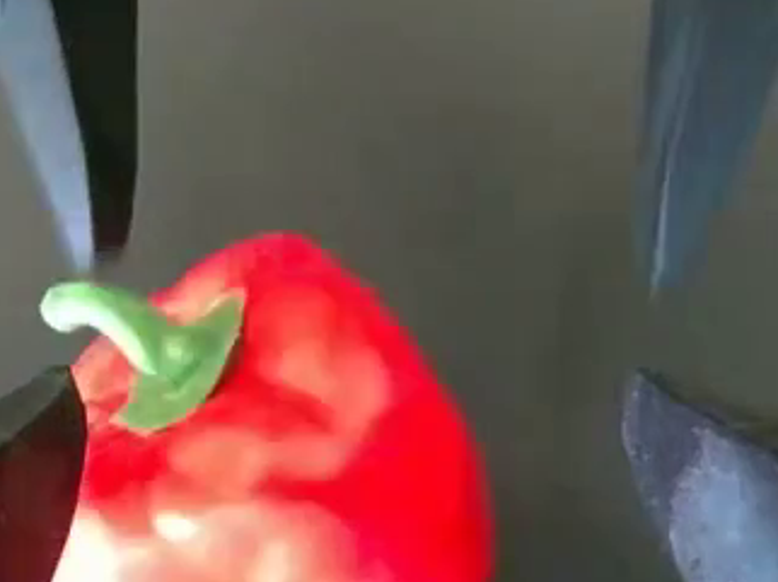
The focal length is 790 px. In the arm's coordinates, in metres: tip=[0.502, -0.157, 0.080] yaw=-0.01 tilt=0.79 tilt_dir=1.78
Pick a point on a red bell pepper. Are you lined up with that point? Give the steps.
Red bell pepper: pixel (274, 571)
Where the gripper would land, going straight down: (367, 413)
Error right in the picture ≈ -0.015 m
Error up in the picture ≈ -0.021 m
Picture right, in the arm's axes = (cos(yaw), sin(yaw)) = (cos(-0.01), sin(-0.01)) = (1.000, -0.010)
Picture up, in the arm's axes = (-sin(yaw), cos(yaw)) = (0.010, 1.000)
Move = error right × picture right + error up × picture up = -0.015 × (1.000, -0.010) + (-0.021) × (0.010, 1.000) = (-0.015, -0.021) m
Goal = tip + move = (0.502, -0.157) + (-0.015, -0.021) = (0.487, -0.178) m
Distance to move = √((-0.015)² + (-0.021)²) = 0.026 m
Lined up (within 0.02 m)? 0.026 ≥ 0.02, so no
